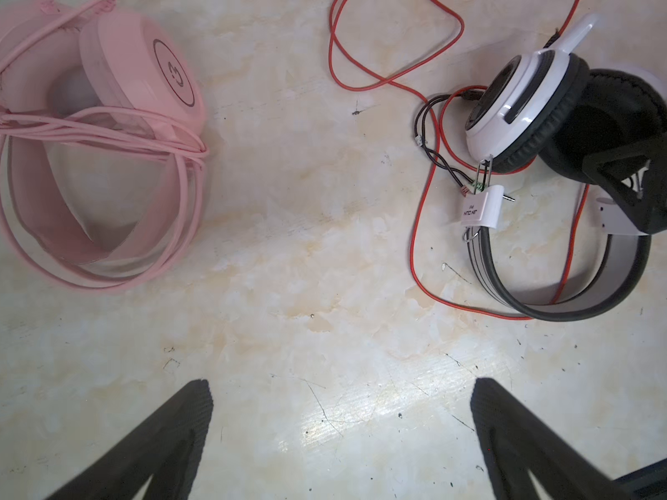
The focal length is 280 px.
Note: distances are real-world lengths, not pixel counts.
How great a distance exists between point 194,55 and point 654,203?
426 mm

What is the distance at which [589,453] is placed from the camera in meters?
0.281

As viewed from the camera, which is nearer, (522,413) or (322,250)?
(522,413)

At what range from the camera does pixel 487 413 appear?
0.085 m

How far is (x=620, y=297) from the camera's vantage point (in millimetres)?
248

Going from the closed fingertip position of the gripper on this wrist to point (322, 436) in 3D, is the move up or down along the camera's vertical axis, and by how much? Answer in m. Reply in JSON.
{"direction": "down", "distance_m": 0.121}

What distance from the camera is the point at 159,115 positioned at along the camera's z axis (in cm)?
21.8

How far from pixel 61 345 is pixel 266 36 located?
1.183 ft

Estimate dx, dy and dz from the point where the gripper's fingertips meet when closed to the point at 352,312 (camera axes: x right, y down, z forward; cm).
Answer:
(1.8, 1.1, 19.0)

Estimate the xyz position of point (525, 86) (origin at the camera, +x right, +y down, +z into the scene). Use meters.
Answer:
(0.156, -0.124, 0.218)

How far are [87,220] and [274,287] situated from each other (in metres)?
0.200

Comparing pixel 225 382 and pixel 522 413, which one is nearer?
pixel 522 413

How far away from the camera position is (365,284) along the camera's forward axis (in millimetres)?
288

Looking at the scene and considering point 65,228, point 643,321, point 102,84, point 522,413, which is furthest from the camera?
point 643,321

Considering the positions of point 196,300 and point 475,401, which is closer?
point 475,401

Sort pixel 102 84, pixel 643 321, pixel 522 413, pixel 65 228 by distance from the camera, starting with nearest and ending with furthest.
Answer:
pixel 522 413 → pixel 102 84 → pixel 65 228 → pixel 643 321

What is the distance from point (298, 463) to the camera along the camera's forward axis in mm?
277

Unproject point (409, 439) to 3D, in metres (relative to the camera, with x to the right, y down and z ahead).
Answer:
(0.075, 0.172, 0.280)

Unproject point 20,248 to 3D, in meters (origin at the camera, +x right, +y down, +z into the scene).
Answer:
(-0.285, -0.002, 0.260)

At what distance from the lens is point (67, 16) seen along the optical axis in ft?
0.659

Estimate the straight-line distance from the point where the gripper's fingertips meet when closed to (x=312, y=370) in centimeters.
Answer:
19.8

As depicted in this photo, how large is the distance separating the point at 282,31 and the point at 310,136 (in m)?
0.118

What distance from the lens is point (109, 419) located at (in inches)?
10.87

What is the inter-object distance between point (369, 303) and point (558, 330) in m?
0.197

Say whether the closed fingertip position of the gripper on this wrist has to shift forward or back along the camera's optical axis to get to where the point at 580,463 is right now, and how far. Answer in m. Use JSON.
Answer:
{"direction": "back", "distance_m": 0.037}

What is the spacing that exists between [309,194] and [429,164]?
132 millimetres

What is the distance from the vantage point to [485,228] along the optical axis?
24.7 centimetres
